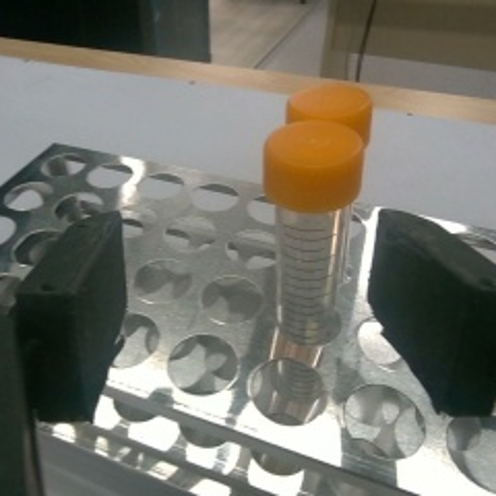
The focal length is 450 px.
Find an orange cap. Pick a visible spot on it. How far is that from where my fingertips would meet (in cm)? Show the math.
Where the fingertips would meet: pixel (251, 282), depth: about 11.2 cm
Orange cap: pixel (313, 168), depth: about 8.7 cm
Ahead = object depth - fingertip depth = 8.7 - 11.2 = -2.5 cm
Right of the fingertips: about 1.0 cm
Down from the fingertips: about -2.4 cm
Total distance = sqrt(ahead^2 + right^2 + down^2) = sqrt((-2.5)^2 + 1.0^2 + (-2.4)^2) = 3.6 cm
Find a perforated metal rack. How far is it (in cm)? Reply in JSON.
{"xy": [288, 418], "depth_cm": 10.7}
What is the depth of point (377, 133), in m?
0.35
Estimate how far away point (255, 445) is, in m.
0.11
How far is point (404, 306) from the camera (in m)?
0.09
